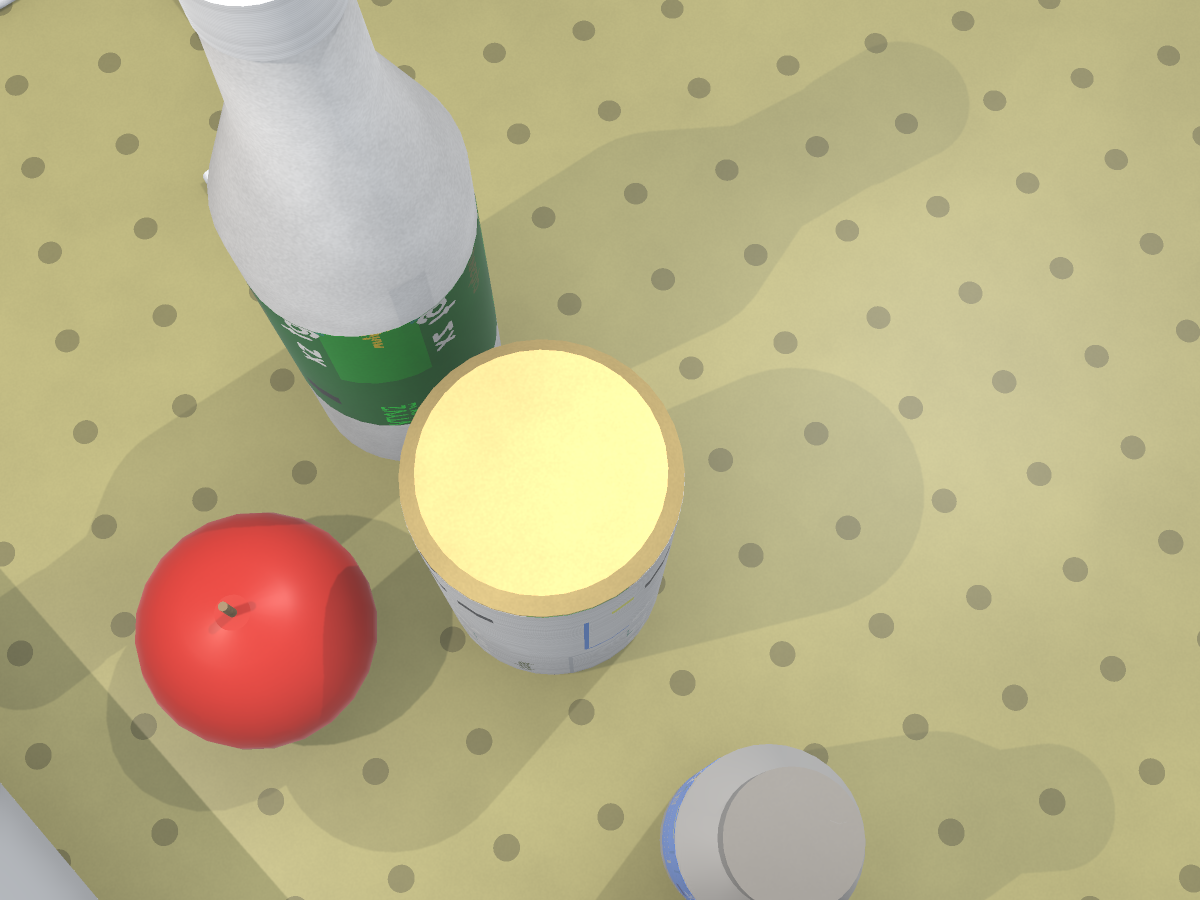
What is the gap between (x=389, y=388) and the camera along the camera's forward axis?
0.380 m

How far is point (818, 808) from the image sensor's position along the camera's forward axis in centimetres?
30.2

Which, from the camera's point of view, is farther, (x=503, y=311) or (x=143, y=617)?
(x=503, y=311)

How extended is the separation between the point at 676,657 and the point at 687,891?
3.63 inches

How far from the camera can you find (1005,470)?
1.483ft

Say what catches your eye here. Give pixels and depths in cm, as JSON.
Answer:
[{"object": "can", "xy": [544, 501], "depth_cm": 32.3}]

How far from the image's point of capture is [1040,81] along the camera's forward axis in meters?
0.489

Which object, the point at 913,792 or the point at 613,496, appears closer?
the point at 613,496

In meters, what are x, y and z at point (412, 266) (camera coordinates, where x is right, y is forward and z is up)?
(-0.042, 0.318, 0.041)

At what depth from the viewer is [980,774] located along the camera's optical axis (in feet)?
1.401

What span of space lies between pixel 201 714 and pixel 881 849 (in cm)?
19.9

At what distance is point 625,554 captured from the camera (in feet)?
1.049

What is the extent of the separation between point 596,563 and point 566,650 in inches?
2.60

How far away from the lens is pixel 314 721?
1.286ft

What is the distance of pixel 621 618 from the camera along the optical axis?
1.192 ft

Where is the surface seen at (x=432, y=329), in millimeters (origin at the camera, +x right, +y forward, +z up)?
(-42, 354, 30)

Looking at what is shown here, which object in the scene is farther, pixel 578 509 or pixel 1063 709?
pixel 1063 709

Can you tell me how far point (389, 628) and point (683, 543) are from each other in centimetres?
9.4
